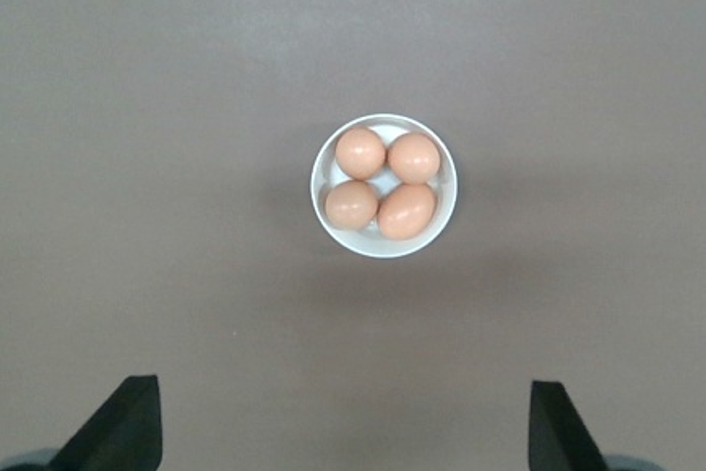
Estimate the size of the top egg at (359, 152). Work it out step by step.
Real span ≈ 4.1 cm
Edges: (342, 170), (378, 134)
Apparent span = √((378 - 342)² + (170 - 134)²) = 51 px
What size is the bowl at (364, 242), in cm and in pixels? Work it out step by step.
Real span ≈ 12.2 cm
Edges: (310, 185), (456, 185)
Apparent span = 456 - 310 = 146 px
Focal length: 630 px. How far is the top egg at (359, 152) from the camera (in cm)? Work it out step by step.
Depth = focal length × real span / apparent span = 630 × 4.1 / 51 = 50.6 cm
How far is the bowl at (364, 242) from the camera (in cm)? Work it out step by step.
Depth = focal length × real span / apparent span = 630 × 12.2 / 146 = 52.6 cm
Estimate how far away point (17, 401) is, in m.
0.587
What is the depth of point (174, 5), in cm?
53.6
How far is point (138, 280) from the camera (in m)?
0.572
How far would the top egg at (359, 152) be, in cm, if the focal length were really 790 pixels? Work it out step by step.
Depth = focal length × real span / apparent span = 790 × 4.1 / 51 = 63.5 cm
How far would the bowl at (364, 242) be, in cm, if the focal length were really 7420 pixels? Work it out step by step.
Depth = focal length × real span / apparent span = 7420 × 12.2 / 146 = 620.0 cm
